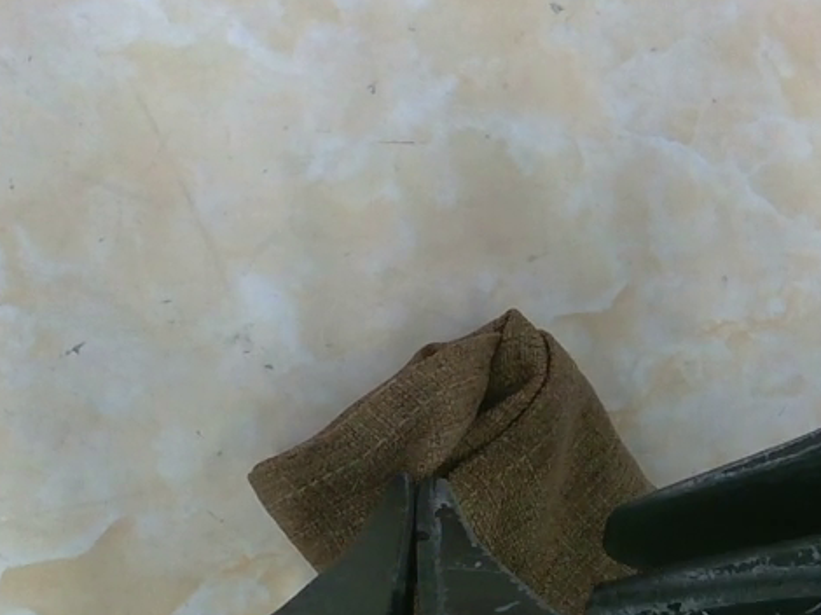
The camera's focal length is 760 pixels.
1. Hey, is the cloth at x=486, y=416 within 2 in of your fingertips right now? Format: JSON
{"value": true}
